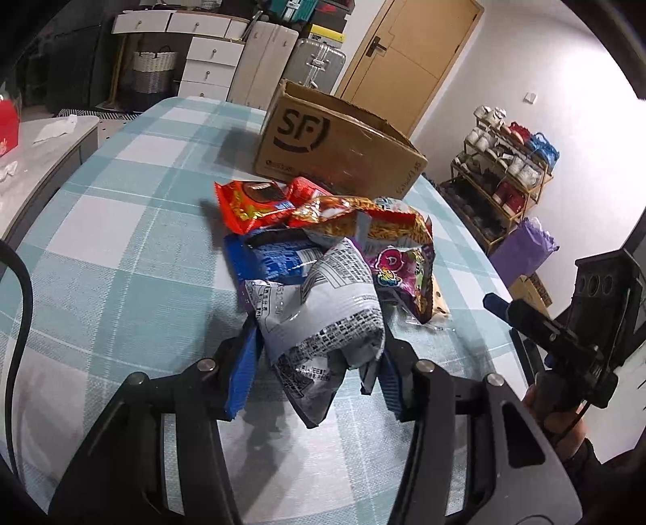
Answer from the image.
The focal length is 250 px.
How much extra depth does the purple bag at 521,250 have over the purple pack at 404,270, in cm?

118.3 centimetres

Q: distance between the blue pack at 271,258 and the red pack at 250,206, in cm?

6.5 centimetres

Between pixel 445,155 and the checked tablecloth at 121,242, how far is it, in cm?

312.5 centimetres

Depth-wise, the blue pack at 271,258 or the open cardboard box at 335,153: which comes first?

The blue pack

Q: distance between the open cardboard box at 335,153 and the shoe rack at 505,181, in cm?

205.2 centimetres

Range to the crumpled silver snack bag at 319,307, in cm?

9.5 centimetres

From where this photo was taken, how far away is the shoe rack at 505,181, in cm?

158.6 centimetres

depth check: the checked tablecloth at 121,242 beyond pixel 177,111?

No

